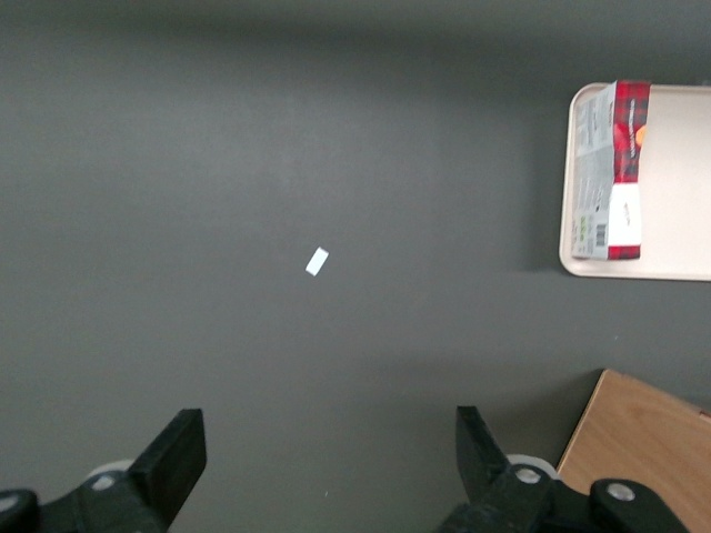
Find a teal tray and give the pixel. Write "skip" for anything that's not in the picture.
skip
How far back from the lens is the small white marker? No need to be exact. Write "skip" for anything that's not in the picture.
620 millimetres
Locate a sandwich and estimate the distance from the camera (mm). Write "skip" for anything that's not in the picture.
skip
Need depth of the tray at (677, 189) from the camera. No need to be exact. Write "skip" for anything that's not in the picture.
607 millimetres
Tell me if pixel (364, 416) is nearer to the camera than 260 millimetres. Return a boolean.
false
